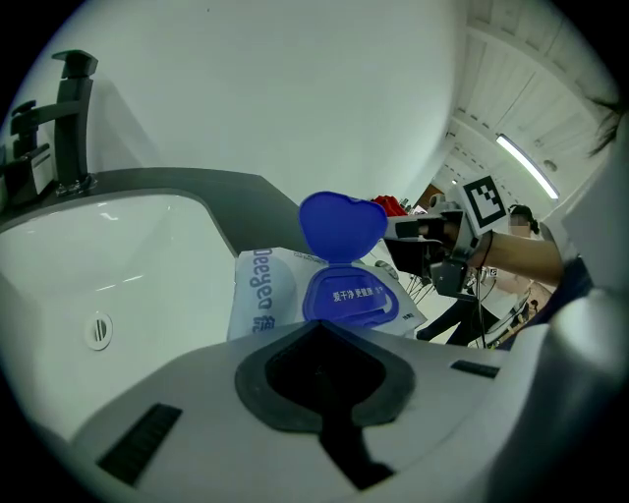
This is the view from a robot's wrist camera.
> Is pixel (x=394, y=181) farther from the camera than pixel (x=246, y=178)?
yep
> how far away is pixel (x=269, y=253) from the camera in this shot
13 cm
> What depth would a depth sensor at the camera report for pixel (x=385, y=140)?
69 cm
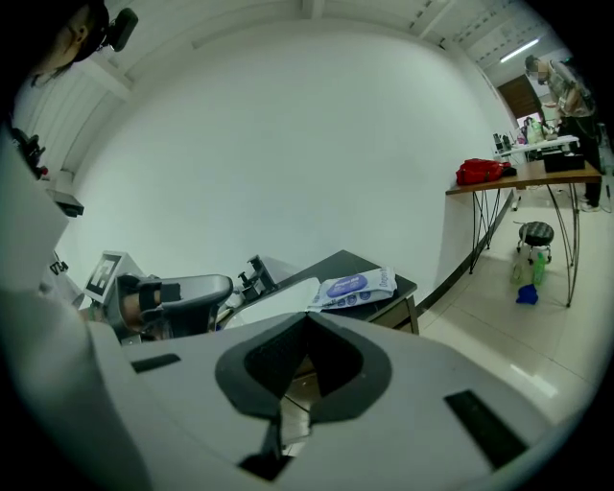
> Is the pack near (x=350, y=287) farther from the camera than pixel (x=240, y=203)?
nope
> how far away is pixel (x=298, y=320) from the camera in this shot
9 cm
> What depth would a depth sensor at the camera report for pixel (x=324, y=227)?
71 cm
